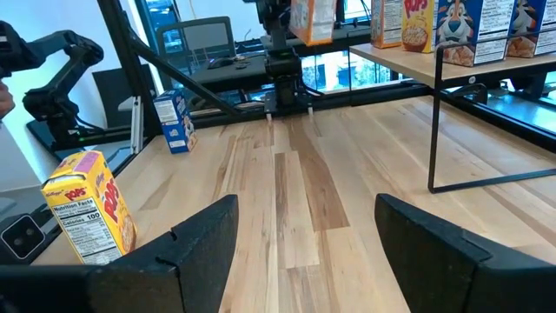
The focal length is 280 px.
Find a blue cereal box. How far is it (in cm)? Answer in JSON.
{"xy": [170, 107], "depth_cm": 56.6}
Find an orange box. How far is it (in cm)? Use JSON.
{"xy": [311, 12], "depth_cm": 40.7}
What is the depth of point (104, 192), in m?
0.309
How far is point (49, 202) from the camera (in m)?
0.267
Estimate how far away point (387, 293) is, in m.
0.251
